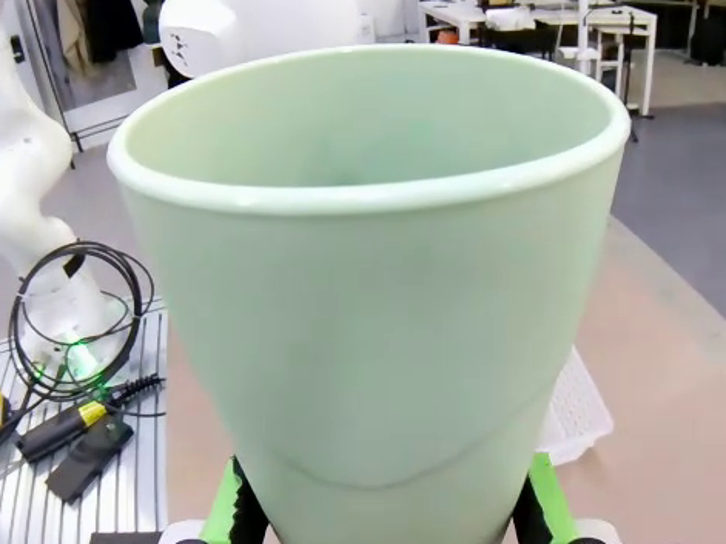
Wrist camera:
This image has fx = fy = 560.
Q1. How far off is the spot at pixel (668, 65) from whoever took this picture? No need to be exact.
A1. 4.1 metres

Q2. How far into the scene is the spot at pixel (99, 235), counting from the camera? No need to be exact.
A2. 2.7 metres

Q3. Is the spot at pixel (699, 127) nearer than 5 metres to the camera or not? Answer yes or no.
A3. yes

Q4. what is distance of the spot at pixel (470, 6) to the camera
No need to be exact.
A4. 3.0 metres

